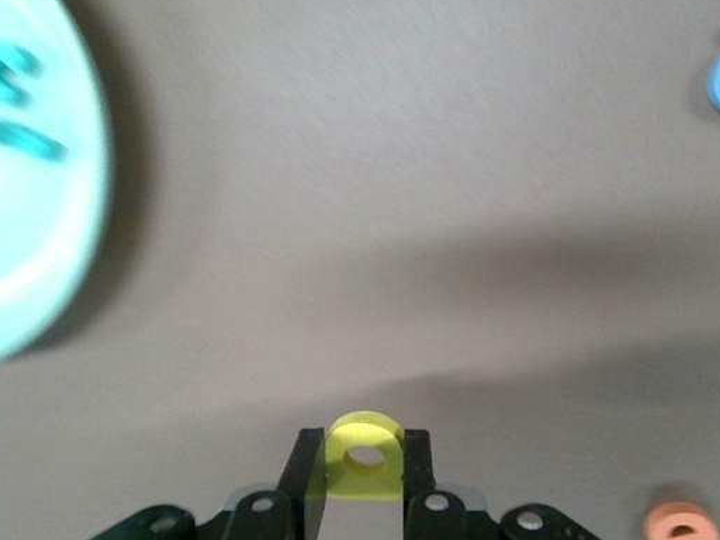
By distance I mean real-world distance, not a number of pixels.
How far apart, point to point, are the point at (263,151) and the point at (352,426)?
Roughly 11.8 cm.

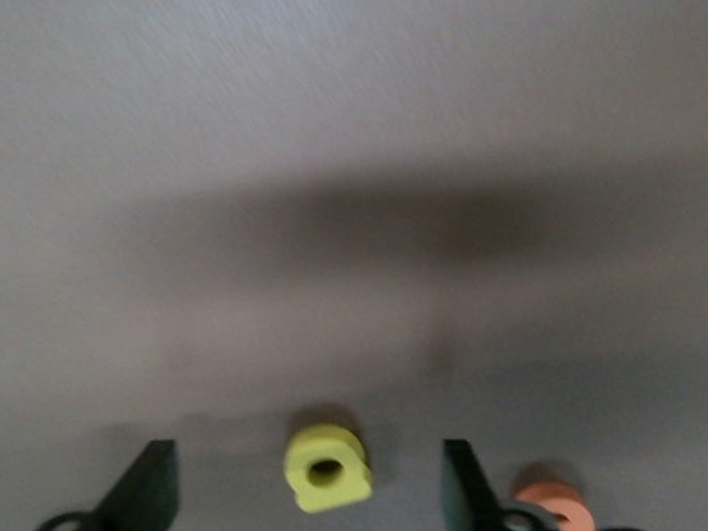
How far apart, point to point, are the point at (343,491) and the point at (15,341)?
Roughly 11.1 cm.

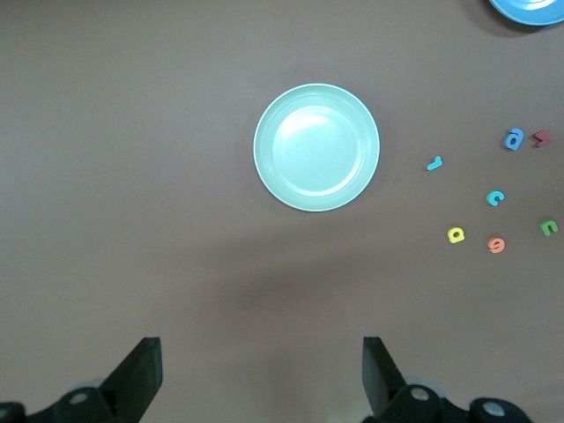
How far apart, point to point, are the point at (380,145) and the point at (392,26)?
Roughly 18.3 cm.

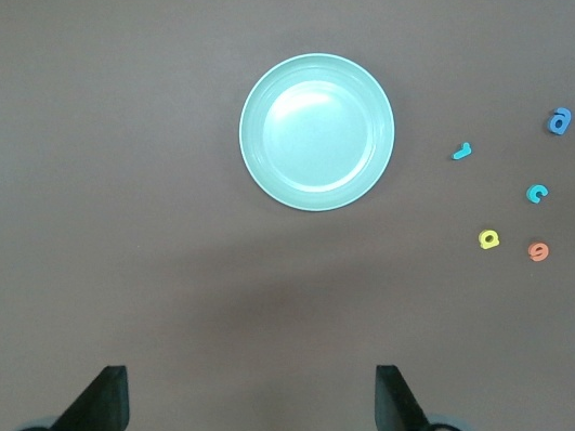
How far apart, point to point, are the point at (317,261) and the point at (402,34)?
Roughly 32.0 cm.

